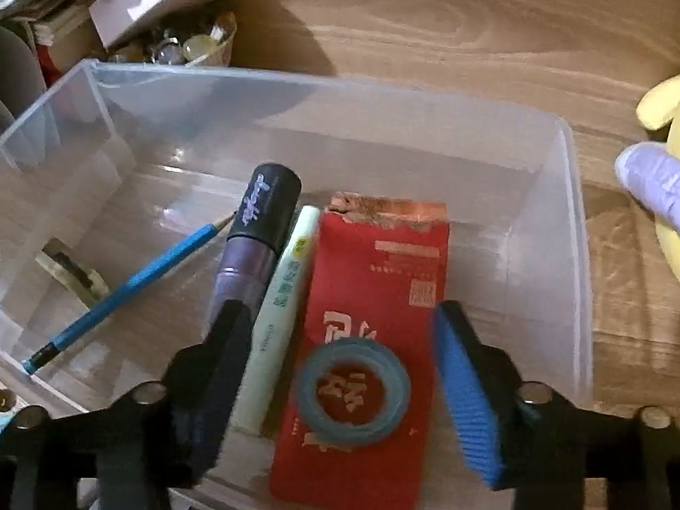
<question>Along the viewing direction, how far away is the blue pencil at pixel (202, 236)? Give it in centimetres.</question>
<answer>Roughly 20.5 cm from the viewpoint.</answer>
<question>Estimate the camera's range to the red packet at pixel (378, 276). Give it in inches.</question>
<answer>Somewhere near 6.6 in.</answer>
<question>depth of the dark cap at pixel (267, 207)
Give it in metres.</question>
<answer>Its depth is about 0.191 m.</answer>
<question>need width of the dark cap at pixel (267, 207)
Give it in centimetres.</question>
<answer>Somewhere near 2.4 cm.</answer>
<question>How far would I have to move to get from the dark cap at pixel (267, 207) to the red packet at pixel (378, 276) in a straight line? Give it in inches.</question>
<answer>Estimated: 2.3 in.</answer>
